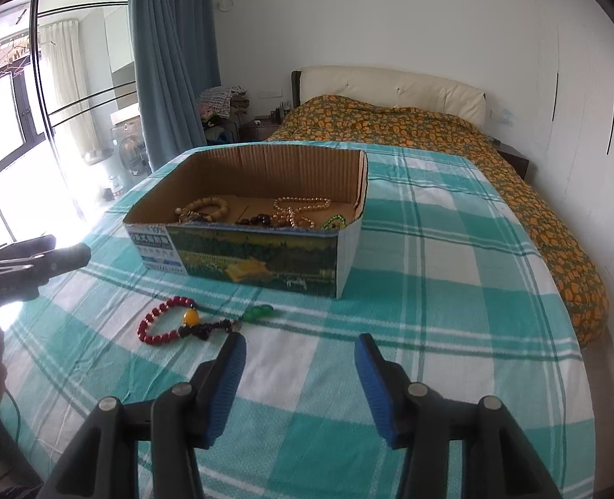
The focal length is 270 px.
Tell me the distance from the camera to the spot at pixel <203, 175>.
About 438 mm.

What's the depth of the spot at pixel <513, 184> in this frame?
About 1159 mm.

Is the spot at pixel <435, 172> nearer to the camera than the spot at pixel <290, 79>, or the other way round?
The spot at pixel <435, 172>.

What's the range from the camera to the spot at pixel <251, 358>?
About 222 mm.

